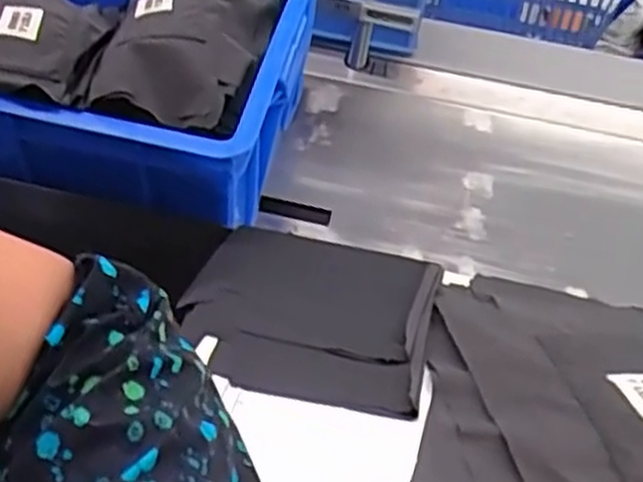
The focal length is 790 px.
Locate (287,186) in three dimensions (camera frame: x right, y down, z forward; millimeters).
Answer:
(-37, -59, 854)

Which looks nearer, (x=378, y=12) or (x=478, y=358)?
(x=478, y=358)

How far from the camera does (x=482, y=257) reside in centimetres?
82.0

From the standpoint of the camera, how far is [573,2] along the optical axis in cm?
138.4

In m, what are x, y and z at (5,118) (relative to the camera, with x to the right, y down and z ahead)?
(-0.257, -0.100, 0.630)

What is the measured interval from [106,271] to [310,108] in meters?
0.590

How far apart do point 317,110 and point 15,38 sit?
1.172ft

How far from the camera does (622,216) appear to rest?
874 mm

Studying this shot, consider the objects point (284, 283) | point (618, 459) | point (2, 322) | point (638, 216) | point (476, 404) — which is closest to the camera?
point (2, 322)

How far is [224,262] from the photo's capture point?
23.81 inches

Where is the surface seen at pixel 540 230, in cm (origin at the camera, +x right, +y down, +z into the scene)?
(23.3, -1.1, 84.7)

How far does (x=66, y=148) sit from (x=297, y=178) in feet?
0.934

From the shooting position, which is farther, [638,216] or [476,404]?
[638,216]

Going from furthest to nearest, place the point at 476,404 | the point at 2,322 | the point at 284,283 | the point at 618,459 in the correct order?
the point at 284,283
the point at 476,404
the point at 618,459
the point at 2,322

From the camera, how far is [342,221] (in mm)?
835

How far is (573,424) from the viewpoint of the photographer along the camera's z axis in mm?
472

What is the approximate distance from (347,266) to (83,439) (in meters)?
0.348

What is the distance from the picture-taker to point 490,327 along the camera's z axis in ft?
1.853

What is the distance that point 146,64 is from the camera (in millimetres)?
650

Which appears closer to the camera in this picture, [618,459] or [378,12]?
[618,459]

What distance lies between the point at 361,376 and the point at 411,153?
45.5cm

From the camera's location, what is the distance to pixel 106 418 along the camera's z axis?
1.031 ft

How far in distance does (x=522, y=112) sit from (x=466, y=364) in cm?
51.9
